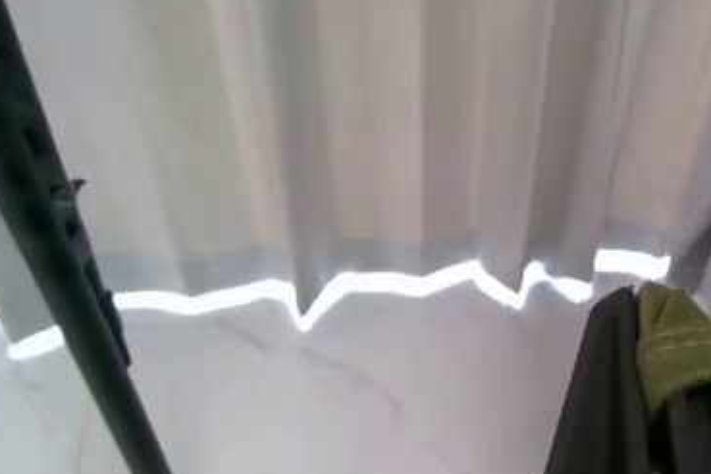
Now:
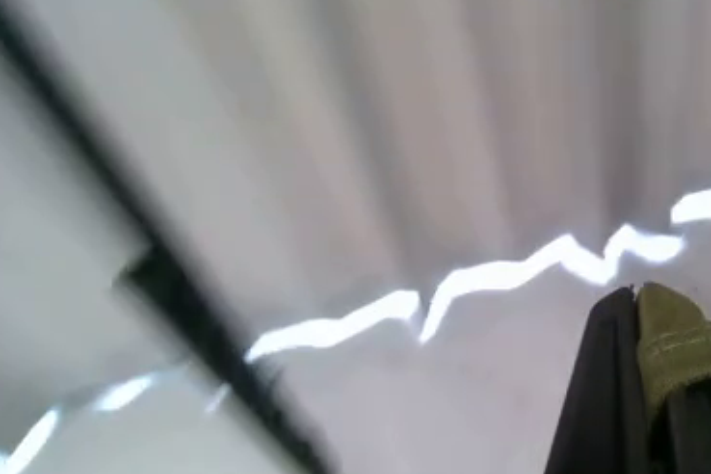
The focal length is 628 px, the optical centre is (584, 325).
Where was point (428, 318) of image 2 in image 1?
[310, 311]
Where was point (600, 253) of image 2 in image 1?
[515, 281]
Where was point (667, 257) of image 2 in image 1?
[582, 298]
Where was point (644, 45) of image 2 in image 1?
[597, 75]
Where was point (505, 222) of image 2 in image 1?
[418, 233]
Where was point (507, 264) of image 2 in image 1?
[406, 277]
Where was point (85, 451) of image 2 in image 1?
out of view
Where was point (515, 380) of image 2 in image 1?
[394, 389]
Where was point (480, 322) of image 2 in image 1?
[372, 324]
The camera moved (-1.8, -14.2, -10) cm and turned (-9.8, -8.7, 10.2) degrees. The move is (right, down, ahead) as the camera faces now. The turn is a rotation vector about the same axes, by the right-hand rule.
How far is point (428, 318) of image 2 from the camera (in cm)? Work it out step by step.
Match in image 1: (310, 311)
Lens distortion: small
With the camera's turn undone = (310, 311) rotated by (9.8, 8.7, -10.2) degrees = (407, 245)
Disparity in y = 245 − 318 = -73 px
Pixels from centre = 245 − 325 = -80 px
Depth = (focal length × move down − pixels from centre × move ahead) ÷ disparity = (628 × (-14.2) − (-80) × (-10)) ÷ (-73) = (-8917.6 − 800) ÷ (-73) = -9717.6 ÷ (-73) = 133.1 cm
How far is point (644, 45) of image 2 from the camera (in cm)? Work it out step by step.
Match in image 1: (597, 75)
Lens distortion: small
With the camera's turn undone = (597, 75) rotated by (9.8, 8.7, -10.2) degrees = (639, -70)
Disparity in y = -70 − 45 = -115 px
Pixels from centre = -70 − 325 = -395 px
Depth = (focal length × move down − pixels from centre × move ahead) ÷ disparity = (628 × (-14.2) − (-395) × (-10)) ÷ (-115) = (-8917.6 − 3950) ÷ (-115) = -12867.6 ÷ (-115) = 111.9 cm
